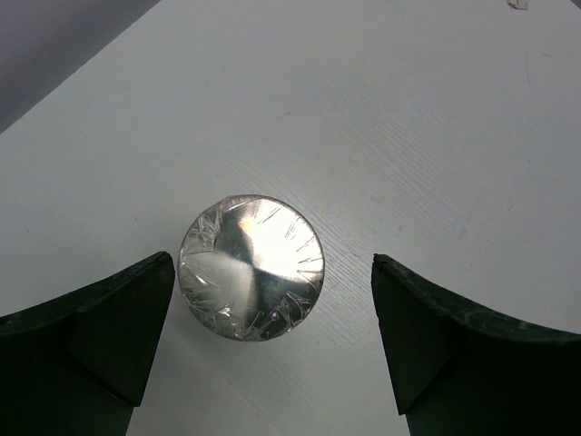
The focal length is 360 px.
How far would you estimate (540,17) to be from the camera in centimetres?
40.1

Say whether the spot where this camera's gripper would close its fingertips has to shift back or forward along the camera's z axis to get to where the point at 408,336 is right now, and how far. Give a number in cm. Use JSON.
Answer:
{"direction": "back", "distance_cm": 4.4}

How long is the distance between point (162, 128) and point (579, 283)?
0.435 meters

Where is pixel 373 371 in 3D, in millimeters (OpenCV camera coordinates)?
(80, 133, 315)

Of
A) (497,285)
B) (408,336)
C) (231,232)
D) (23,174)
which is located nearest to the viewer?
(408,336)

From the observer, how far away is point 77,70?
1.115 feet

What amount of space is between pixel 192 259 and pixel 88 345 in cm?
7.7

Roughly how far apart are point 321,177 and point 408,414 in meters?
0.252

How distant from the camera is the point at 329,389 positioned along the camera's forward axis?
307 millimetres

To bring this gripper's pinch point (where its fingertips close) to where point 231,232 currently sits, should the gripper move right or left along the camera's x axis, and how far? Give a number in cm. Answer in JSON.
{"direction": "left", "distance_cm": 1.9}

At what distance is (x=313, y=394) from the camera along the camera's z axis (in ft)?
1.000

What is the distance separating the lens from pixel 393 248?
335 mm

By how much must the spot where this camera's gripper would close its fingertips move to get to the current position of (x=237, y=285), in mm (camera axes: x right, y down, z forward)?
(-16, 12, 12)

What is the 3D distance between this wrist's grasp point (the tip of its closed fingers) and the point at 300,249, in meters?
0.023

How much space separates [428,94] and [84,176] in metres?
0.342

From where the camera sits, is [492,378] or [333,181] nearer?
[492,378]

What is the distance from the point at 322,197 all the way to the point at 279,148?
0.202 feet

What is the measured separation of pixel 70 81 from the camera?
320 millimetres

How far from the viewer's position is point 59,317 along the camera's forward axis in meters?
0.079

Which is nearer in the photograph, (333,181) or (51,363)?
(51,363)

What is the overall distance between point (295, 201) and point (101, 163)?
0.577 ft

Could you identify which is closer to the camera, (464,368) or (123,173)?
(464,368)

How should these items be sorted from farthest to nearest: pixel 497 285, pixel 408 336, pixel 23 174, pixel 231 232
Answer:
1. pixel 497 285
2. pixel 23 174
3. pixel 231 232
4. pixel 408 336

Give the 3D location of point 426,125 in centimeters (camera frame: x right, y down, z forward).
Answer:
(14.5, -9.7, 36.0)

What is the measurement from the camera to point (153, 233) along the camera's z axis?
1.013 feet

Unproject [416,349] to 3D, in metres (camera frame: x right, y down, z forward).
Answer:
(0.037, 0.036, 0.099)

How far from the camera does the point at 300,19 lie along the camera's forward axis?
361 millimetres
